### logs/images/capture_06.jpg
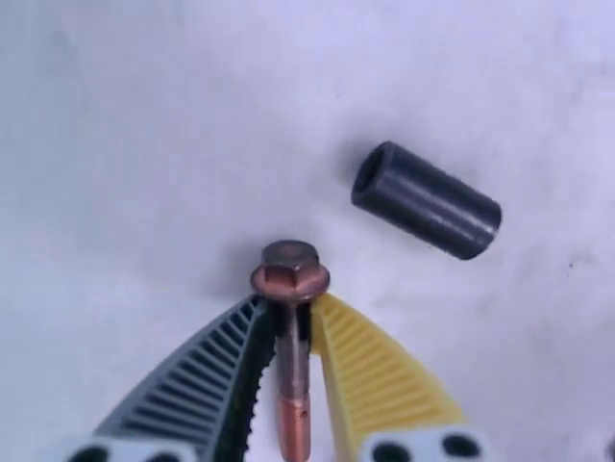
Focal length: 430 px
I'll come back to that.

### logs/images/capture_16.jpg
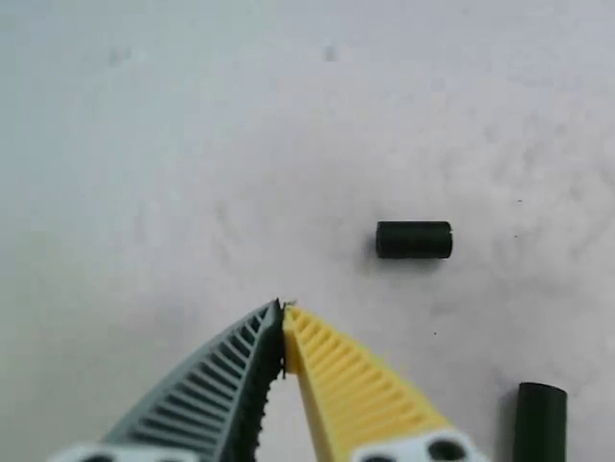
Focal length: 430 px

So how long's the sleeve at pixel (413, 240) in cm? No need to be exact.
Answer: 4 centimetres
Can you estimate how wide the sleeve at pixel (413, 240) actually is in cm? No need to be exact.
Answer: 2 centimetres
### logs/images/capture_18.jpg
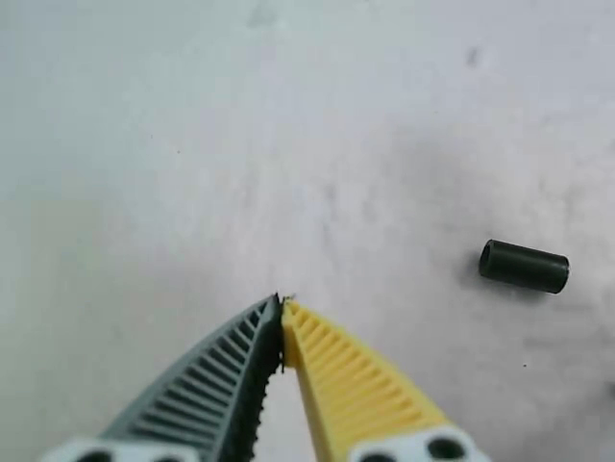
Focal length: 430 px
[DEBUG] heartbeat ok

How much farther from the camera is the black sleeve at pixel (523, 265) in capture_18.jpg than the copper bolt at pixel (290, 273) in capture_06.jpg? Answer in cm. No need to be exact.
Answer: 9 centimetres
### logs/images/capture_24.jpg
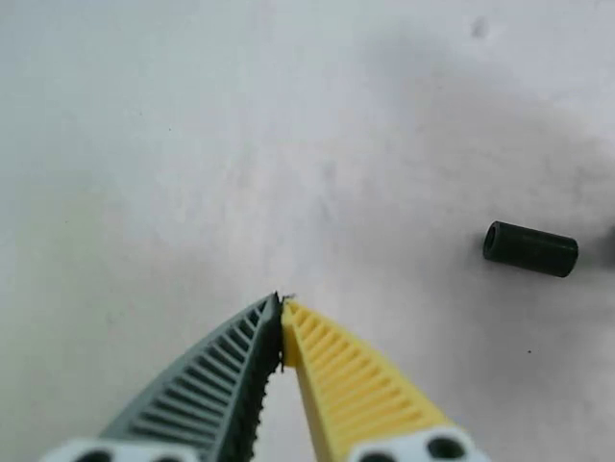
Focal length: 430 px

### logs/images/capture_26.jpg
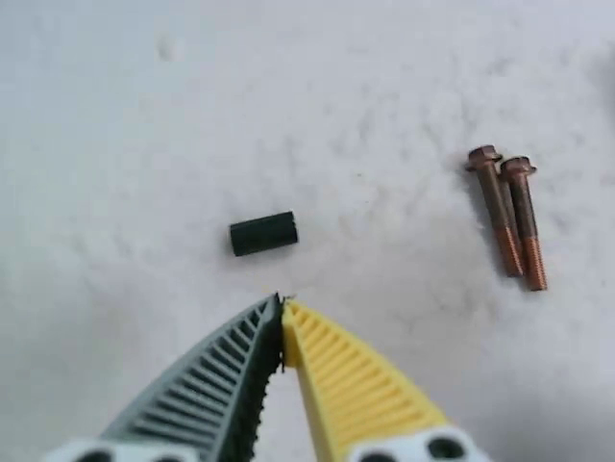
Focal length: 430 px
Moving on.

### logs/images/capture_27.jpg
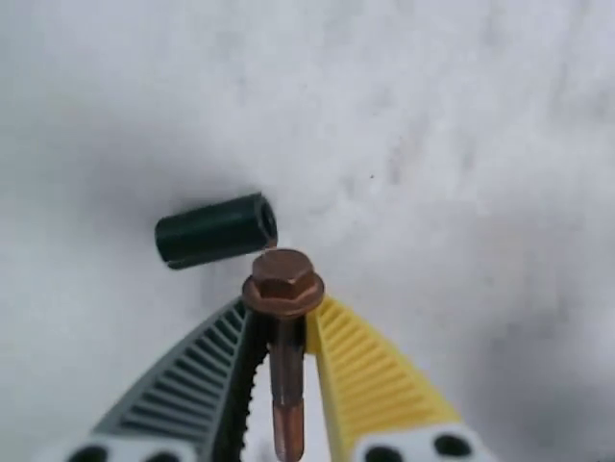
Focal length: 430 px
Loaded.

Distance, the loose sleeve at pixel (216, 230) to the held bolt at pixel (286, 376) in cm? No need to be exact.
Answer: 5 centimetres
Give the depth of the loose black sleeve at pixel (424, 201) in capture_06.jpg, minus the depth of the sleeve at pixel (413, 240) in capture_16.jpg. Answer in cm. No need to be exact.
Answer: -11 centimetres
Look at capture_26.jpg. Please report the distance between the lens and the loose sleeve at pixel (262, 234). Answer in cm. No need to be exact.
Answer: 25 centimetres
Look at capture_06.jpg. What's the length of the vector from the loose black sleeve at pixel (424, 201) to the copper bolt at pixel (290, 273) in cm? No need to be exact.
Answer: 4 centimetres
